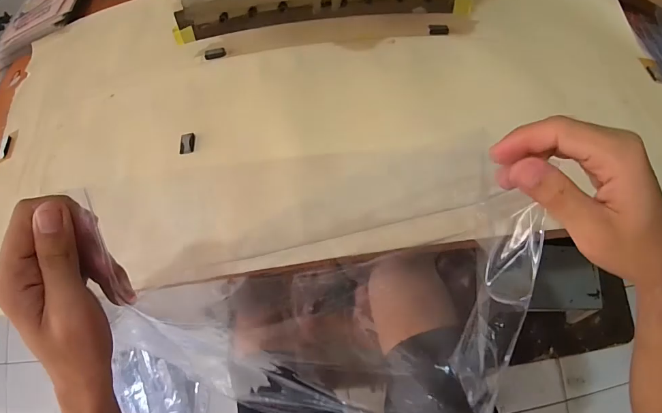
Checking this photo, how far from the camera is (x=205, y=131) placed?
1.342 ft

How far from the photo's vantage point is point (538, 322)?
1033mm

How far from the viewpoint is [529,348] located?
39.31 inches

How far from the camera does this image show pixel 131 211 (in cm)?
37.5

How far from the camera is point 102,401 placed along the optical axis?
0.209m

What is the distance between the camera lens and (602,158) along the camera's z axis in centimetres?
18.5

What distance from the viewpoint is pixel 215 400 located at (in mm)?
1130

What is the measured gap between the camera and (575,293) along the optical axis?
102.0 cm
